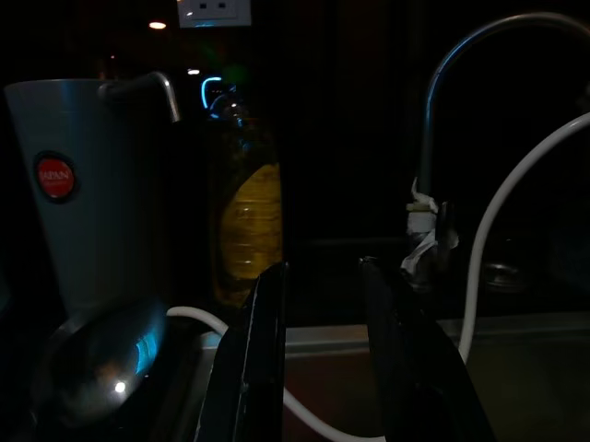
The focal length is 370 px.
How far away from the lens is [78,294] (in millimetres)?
373

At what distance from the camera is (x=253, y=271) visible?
44.2 cm

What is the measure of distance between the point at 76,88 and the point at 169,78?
0.112m

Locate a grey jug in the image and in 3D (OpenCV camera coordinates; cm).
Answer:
(87, 184), at (-19.2, -2.8, 34.3)

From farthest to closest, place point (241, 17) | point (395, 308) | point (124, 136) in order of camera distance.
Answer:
point (241, 17), point (124, 136), point (395, 308)

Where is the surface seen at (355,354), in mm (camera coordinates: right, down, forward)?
(68, 153, 401)

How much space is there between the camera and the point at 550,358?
1.351 feet

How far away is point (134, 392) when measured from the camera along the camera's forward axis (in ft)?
0.980

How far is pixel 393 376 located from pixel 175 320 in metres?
0.376

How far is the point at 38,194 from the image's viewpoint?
35.2 cm

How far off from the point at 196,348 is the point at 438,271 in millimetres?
285

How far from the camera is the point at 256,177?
0.418 m

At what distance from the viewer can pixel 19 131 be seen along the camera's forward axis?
0.341 meters

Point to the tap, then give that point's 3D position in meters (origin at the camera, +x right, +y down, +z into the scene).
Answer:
(429, 120), at (0.150, -0.105, 0.406)

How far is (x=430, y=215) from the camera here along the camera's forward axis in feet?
1.388

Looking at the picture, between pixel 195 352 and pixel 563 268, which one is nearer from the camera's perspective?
pixel 195 352

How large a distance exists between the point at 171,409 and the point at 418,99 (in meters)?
0.428

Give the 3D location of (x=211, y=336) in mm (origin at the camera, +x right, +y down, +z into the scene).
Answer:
(-90, 134, 406)

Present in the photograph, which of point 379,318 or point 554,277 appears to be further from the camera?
point 554,277
